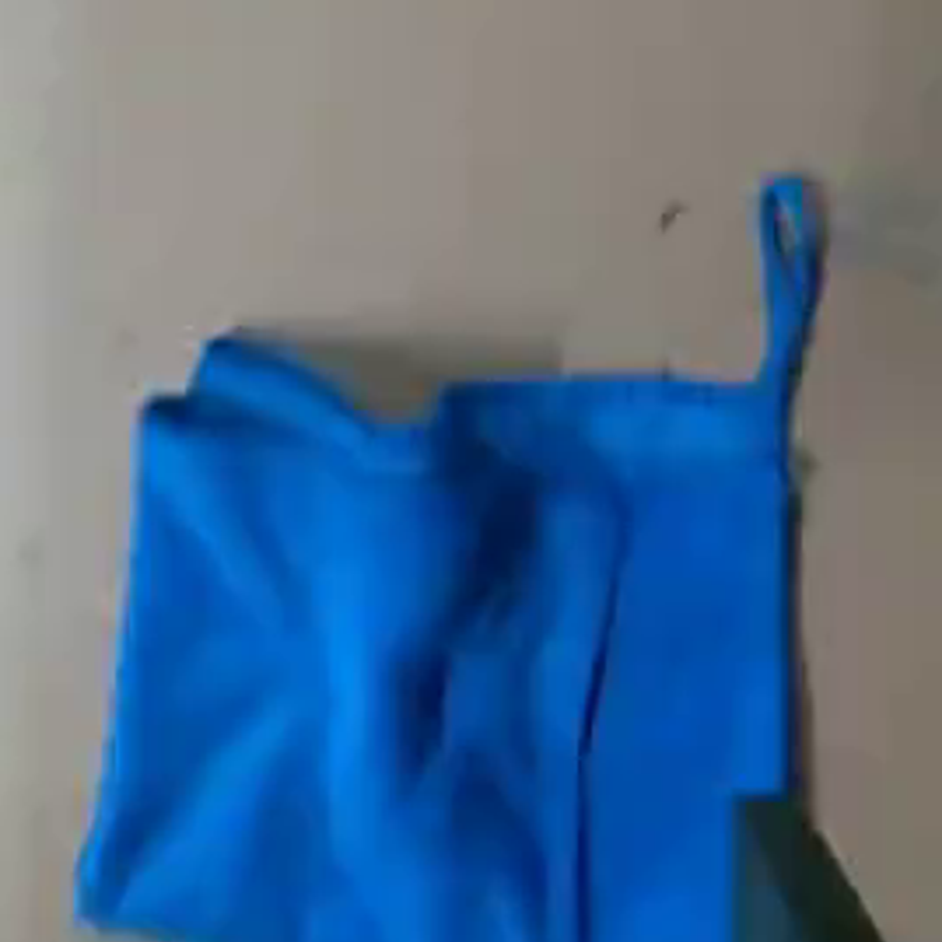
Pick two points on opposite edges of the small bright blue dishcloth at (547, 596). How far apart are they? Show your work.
True span ≈ 14.2 cm
Edge pixels: (131, 572), (788, 611)
Span in the image = √((788 - 131)² + (611 - 572)²) = 658 px
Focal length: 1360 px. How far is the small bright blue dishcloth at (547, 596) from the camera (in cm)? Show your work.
Depth = focal length × true span / span in the image = 1360 × 14.2 / 658 = 29.3 cm
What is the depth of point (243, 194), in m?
0.287
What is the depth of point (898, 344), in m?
0.282
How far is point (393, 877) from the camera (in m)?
0.307
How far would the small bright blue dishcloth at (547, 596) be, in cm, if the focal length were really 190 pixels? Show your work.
Depth = focal length × true span / span in the image = 190 × 14.2 / 658 = 4.1 cm
